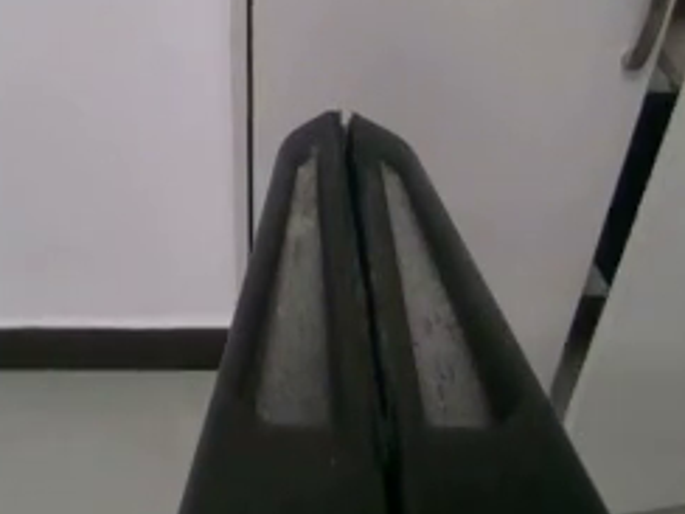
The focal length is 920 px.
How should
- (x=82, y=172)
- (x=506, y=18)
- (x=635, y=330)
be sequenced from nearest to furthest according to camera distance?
1. (x=506, y=18)
2. (x=635, y=330)
3. (x=82, y=172)

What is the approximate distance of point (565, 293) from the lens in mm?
647

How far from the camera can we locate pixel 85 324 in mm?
1002

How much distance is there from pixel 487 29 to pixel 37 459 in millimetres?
702

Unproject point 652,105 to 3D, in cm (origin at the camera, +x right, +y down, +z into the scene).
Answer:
(18.2, -9.1, 55.7)

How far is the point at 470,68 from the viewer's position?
0.503 metres

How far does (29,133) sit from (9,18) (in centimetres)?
11.9

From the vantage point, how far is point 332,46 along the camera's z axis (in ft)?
1.578

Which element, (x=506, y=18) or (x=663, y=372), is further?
(x=663, y=372)

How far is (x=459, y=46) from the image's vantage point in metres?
0.493

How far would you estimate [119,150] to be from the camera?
842 mm

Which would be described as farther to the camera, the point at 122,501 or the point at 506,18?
the point at 122,501

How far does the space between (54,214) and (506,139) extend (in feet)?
1.694

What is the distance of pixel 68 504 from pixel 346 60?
2.076ft

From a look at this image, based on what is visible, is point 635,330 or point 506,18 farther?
point 635,330

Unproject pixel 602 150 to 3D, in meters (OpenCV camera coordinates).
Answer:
(0.152, -0.064, 0.558)

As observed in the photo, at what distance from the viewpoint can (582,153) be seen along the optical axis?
558 millimetres

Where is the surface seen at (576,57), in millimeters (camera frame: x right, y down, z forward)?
(126, -109, 509)

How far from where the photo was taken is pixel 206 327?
1013 millimetres

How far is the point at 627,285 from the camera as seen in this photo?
644 millimetres

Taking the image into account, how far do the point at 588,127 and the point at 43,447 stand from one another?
687 mm

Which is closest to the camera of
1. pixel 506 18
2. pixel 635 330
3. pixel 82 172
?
pixel 506 18

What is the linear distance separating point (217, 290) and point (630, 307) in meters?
0.448
